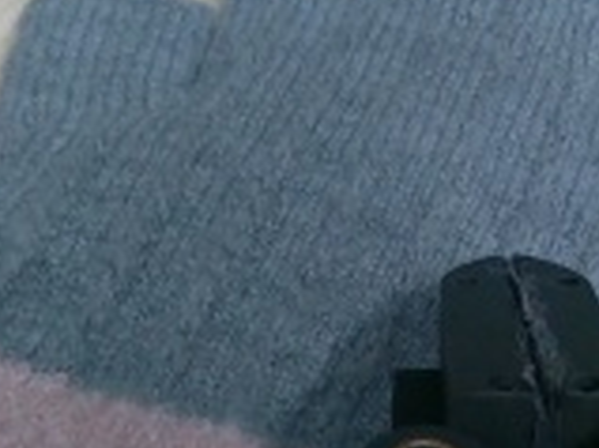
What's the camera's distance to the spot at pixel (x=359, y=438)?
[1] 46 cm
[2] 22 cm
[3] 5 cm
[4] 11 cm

4

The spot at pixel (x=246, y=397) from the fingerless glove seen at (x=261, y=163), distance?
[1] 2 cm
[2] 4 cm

2

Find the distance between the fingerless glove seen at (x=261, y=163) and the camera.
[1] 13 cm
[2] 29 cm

1

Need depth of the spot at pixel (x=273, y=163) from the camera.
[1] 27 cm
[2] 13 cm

2

